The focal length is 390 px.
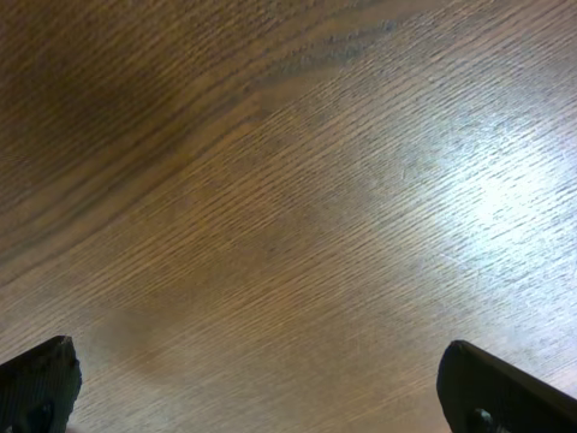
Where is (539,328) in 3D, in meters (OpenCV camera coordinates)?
(0.137, 0.062, 0.224)

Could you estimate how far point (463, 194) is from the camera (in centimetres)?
18.6

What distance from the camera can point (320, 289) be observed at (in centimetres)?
19.7

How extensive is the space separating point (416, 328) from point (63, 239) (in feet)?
0.602

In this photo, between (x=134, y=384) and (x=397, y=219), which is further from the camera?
(x=134, y=384)

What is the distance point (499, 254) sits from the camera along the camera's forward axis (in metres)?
0.201

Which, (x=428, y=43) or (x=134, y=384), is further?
(x=134, y=384)

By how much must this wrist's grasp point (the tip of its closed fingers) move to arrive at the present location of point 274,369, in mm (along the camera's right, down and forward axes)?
(0, 50, 120)

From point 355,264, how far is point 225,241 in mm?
64

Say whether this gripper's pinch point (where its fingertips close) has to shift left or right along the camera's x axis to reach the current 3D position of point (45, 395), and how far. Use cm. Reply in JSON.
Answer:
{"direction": "left", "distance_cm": 4.3}

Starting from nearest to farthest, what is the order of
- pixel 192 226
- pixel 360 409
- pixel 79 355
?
pixel 192 226
pixel 79 355
pixel 360 409

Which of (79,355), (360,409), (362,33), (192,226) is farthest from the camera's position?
(360,409)

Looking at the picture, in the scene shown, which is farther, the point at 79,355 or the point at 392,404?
the point at 392,404

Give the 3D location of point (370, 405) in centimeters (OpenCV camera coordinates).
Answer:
(4.8, 11.1, 23.3)

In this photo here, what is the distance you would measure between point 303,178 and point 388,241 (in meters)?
0.053

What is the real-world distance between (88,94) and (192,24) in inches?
1.97

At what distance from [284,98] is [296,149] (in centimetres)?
2.2

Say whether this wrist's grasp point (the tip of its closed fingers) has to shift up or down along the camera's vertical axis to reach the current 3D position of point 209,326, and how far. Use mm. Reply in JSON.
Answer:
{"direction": "down", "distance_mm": 22}

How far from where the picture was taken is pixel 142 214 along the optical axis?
0.561 ft

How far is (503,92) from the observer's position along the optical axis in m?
0.169

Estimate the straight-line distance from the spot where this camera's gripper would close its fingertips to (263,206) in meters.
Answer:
0.091

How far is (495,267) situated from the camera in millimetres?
204

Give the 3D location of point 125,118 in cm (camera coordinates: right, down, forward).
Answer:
(-6.7, -4.0, 15.5)

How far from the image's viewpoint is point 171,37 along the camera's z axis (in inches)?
5.73

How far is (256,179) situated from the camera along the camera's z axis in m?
0.171

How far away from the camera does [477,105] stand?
0.557 feet
